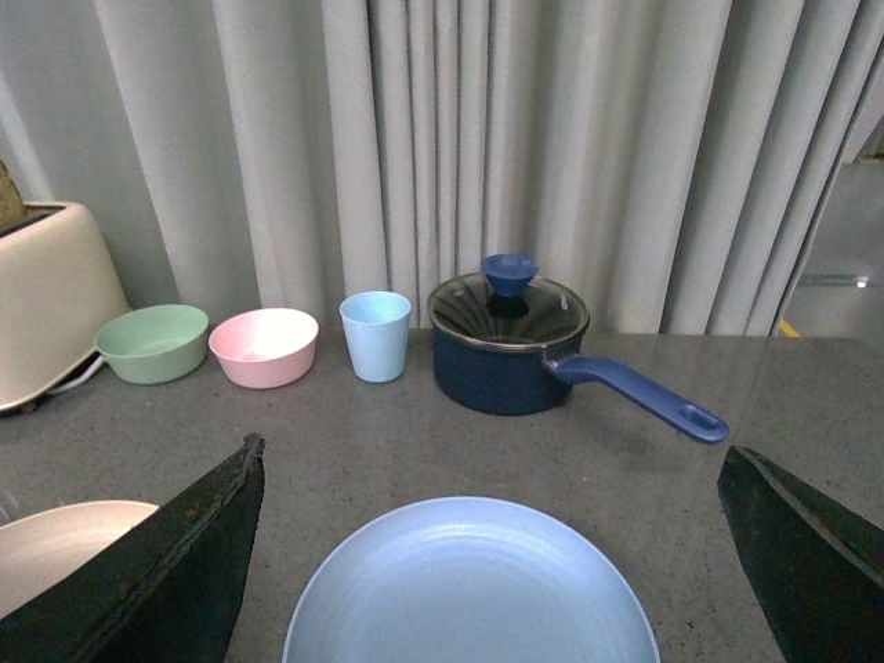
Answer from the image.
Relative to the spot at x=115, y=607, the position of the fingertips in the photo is higher.
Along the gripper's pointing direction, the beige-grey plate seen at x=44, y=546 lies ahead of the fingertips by 184 mm.
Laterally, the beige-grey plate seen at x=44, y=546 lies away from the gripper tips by 291 mm to the left.
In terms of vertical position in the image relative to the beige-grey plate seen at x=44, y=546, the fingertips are further up.
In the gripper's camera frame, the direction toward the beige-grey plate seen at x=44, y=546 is down.
